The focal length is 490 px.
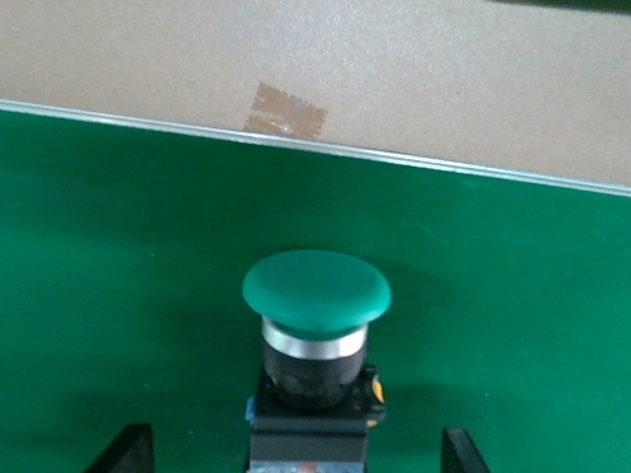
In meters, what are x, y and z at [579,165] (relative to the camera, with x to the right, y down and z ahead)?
(0.114, -0.030, 0.208)

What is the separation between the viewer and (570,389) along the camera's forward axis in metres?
0.159

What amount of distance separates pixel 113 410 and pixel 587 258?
157 millimetres

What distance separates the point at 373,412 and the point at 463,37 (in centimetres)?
14.7

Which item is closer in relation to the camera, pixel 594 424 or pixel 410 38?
pixel 594 424

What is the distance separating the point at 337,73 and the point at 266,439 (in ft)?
0.455

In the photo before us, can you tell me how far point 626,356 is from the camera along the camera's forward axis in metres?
0.157

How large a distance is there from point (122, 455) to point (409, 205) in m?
0.104

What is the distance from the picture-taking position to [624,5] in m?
0.191

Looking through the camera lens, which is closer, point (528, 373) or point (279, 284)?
point (279, 284)

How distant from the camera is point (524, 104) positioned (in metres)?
0.201

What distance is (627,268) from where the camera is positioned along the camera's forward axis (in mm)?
149

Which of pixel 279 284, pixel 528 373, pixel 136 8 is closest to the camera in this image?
pixel 279 284

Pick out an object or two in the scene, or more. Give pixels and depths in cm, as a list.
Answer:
- green-capped button (312, 374): 13.1 cm
- dark-green belt (561, 335): 15.4 cm

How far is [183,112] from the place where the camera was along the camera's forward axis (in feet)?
0.661

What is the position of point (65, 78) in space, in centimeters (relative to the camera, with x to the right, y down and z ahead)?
(-9.7, -6.2, 19.8)

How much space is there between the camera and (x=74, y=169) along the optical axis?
13.8 cm

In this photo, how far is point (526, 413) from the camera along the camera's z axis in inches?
6.35
